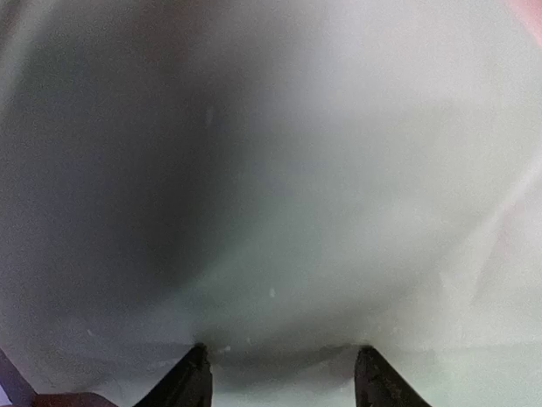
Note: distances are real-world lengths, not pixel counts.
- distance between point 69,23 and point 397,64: 3.8 inches
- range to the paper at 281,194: 2.9 inches
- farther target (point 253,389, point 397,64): Point 253,389
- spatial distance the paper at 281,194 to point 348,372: 2.6 inches
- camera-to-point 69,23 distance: 2.6 inches
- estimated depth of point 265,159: 2.9 inches
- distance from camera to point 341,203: 2.9 inches
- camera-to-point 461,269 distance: 3.0 inches
